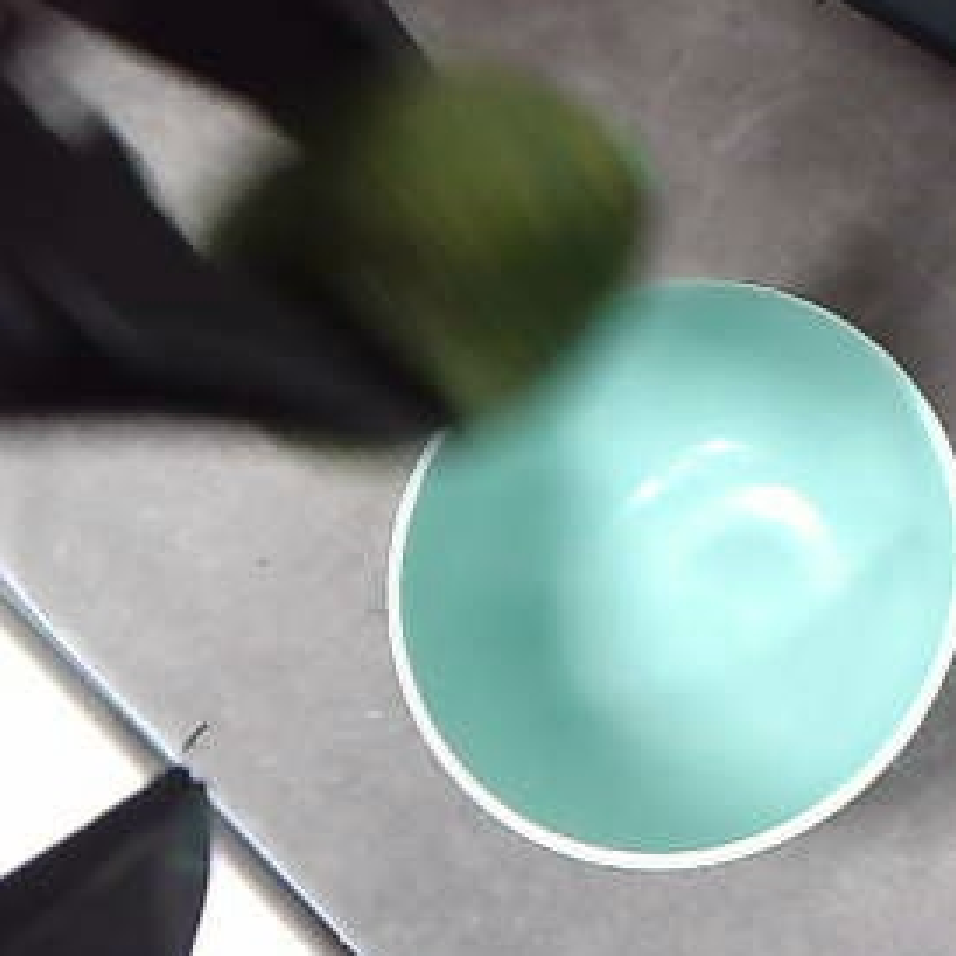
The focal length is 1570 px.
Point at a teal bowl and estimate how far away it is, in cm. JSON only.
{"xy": [677, 583], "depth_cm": 36.7}
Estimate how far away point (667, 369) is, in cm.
35.4
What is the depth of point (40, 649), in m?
0.419
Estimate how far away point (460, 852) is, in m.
0.366
